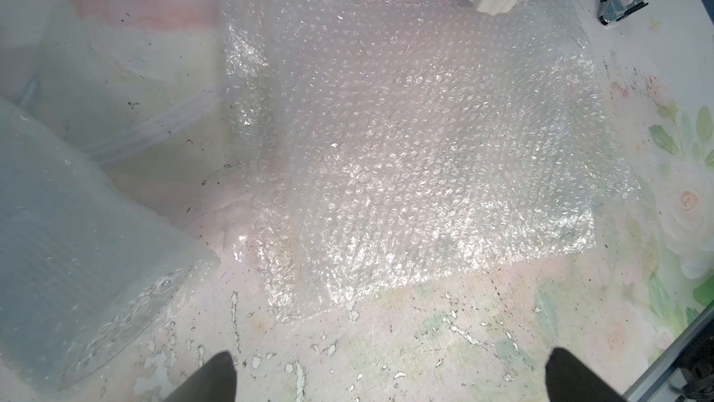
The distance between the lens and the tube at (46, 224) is 0.160 m.
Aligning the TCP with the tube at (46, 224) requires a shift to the left.
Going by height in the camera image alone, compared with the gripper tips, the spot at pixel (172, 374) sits lower.
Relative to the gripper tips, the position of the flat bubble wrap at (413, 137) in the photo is higher.
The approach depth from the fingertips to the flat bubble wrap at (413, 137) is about 0.222 m.
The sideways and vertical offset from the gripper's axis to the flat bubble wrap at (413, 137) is 0.021 m right and 0.021 m down.
